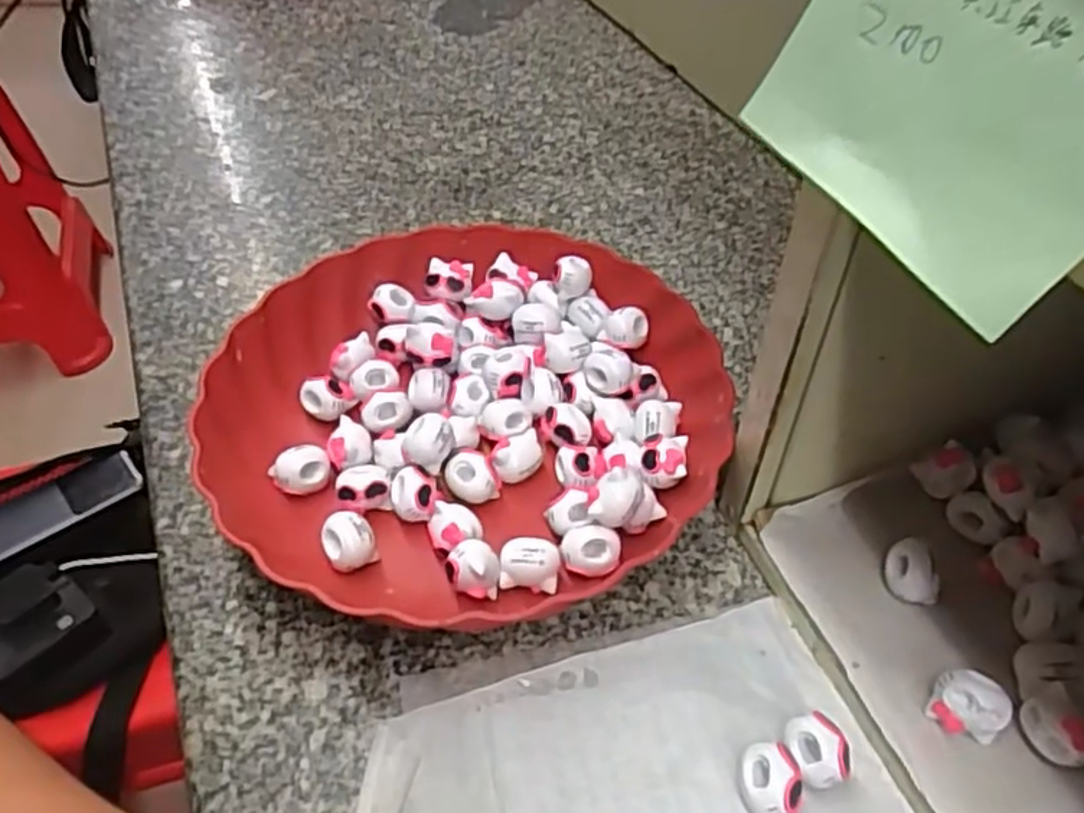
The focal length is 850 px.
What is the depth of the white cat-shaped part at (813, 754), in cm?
31.3
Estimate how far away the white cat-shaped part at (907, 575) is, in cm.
34.8
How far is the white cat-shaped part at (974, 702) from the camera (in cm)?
30.8
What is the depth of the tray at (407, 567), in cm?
41.5
